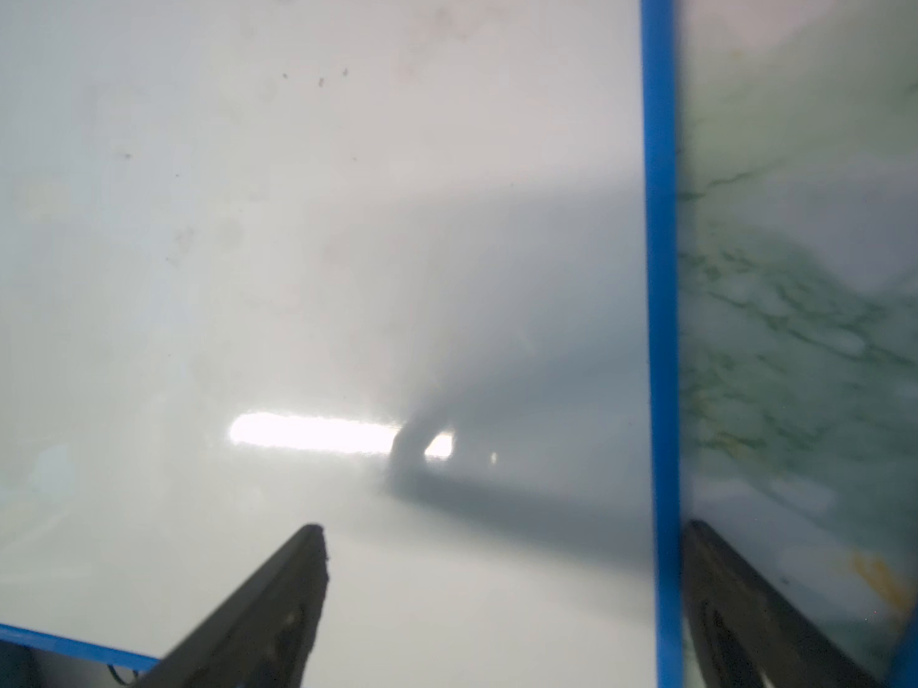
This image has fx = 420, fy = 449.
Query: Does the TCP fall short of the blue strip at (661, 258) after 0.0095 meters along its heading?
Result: yes
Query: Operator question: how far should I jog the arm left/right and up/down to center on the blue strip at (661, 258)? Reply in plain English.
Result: Pointing the fingers straight at the blue strip at (661, 258) calls for a shift of 0.037 meters to the right and 0.057 meters up.
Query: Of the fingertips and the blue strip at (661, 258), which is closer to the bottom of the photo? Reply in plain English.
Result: The fingertips are nearer the bottom of the photo than the blue strip at (661, 258).
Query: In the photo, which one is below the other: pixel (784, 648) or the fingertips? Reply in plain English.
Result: In the photo, pixel (784, 648) is below the fingertips.
